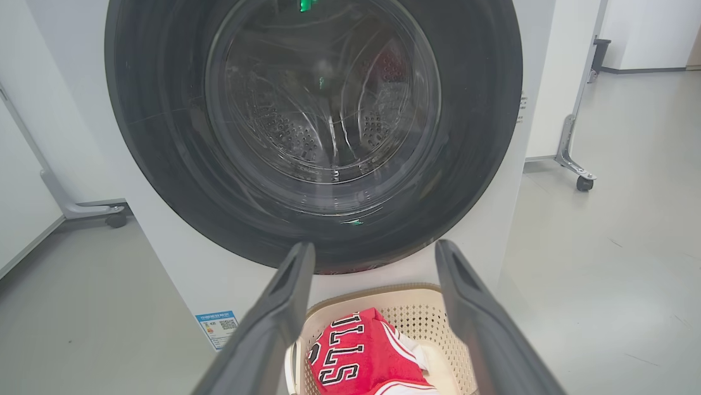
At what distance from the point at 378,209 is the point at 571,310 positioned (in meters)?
0.517

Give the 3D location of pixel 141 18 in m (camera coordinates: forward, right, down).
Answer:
(0.309, -0.208, -0.179)

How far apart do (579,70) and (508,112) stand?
0.888m

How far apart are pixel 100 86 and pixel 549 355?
80.4cm

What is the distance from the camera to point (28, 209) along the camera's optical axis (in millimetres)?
879

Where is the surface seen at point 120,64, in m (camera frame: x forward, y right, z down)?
(0.324, -0.238, -0.138)

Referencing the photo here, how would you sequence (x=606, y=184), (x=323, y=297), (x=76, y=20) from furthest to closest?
(x=606, y=184), (x=323, y=297), (x=76, y=20)

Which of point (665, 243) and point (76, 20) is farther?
point (665, 243)

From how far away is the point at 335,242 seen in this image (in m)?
0.467

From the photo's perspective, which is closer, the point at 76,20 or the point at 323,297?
the point at 76,20

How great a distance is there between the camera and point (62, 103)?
2.786ft

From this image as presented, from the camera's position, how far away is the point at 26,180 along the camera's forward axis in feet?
2.880

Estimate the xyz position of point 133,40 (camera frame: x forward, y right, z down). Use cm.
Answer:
(32.0, -22.2, -16.1)

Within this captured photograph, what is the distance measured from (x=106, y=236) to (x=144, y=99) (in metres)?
0.916

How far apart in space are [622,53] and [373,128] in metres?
3.368

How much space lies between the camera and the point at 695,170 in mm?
1080

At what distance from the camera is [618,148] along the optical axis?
130.1cm

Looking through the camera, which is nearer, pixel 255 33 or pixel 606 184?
pixel 255 33

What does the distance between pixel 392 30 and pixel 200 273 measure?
461 mm

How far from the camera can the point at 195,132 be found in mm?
404

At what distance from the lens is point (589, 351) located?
54.8 cm

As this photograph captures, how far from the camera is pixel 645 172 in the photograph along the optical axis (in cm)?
110.8

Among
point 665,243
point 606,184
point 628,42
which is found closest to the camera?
point 665,243
